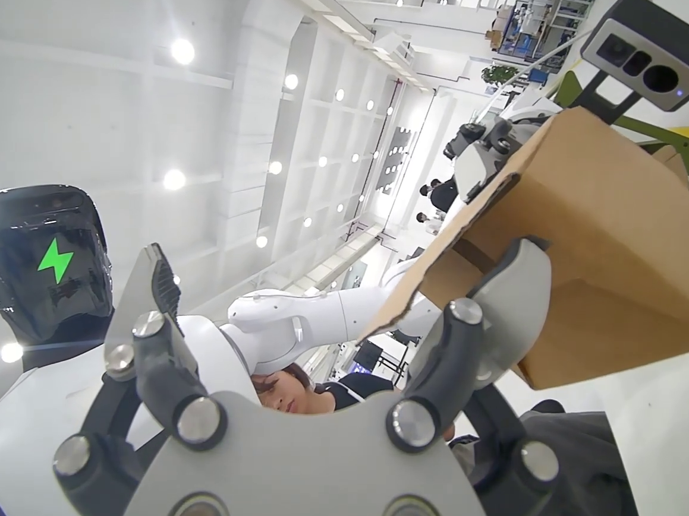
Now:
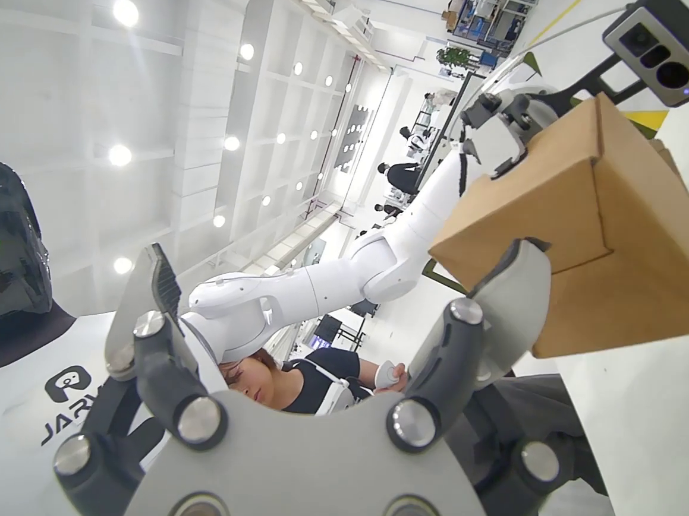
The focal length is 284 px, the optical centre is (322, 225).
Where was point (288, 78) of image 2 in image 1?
[330, 104]
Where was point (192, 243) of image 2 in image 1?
[236, 262]
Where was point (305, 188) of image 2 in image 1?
[346, 210]
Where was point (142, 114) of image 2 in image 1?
[197, 142]
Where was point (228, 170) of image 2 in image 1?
[271, 193]
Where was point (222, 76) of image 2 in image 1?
[268, 105]
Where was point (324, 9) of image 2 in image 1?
[365, 38]
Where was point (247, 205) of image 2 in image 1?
[289, 227]
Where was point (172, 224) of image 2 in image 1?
[218, 244]
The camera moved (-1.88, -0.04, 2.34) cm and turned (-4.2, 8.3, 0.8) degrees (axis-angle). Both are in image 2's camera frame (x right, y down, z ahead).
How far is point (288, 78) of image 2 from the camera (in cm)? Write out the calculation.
Same point in image 1: (330, 104)
Lens distortion: small
Corrected for the turn = (330, 104) rotated by (4.2, -8.3, -0.8) degrees = (286, 78)
Shift in x = 286 − 288 = -2 px, too small to triangulate
Depth by eye ≈ 532.8 cm
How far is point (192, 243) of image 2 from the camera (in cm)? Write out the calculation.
Same point in image 1: (236, 262)
Lens distortion: small
Corrected for the turn = (236, 262) rotated by (4.2, -8.3, -0.8) degrees = (190, 244)
Shift in x = 190 − 192 = -2 px, too small to triangulate
Depth by eye ≈ 511.4 cm
